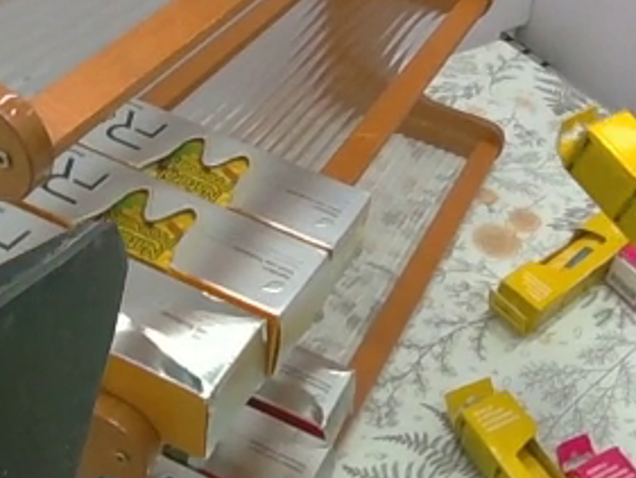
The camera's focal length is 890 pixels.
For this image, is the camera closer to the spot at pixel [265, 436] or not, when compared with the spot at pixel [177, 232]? nope
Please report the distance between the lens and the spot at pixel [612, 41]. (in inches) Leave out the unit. 35.7
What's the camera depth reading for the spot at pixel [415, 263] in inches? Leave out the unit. 26.1
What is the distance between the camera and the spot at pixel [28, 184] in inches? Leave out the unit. 11.5
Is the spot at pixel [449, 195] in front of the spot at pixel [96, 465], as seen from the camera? nope
